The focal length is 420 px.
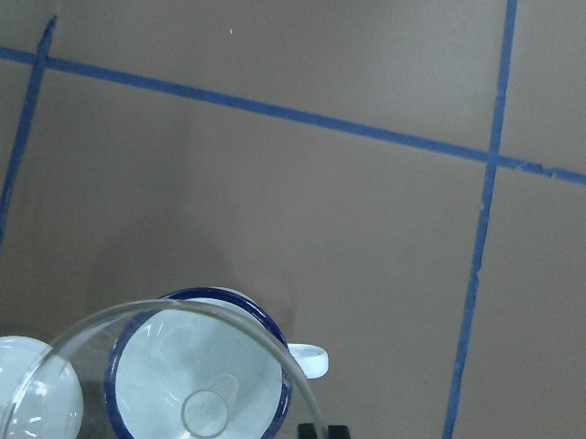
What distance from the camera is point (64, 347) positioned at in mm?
226

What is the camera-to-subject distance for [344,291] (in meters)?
0.363

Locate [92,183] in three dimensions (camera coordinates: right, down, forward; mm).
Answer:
(-166, -31, 350)

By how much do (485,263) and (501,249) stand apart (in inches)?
0.78

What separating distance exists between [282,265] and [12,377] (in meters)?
0.228

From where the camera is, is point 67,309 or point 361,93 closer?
point 67,309

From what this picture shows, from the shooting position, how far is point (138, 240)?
0.351 meters

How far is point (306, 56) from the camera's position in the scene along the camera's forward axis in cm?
37.3

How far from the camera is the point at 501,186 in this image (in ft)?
1.257

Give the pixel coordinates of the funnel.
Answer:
(209, 412)

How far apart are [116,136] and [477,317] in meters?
0.347

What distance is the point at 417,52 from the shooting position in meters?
0.383

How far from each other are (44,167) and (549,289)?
0.449 meters

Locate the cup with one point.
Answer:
(266, 322)

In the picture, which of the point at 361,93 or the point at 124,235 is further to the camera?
the point at 361,93

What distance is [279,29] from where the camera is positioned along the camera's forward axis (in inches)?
14.65

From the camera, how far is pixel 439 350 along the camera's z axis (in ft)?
1.206

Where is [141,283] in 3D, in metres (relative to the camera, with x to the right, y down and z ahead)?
(-0.124, 0.051, 0.349)
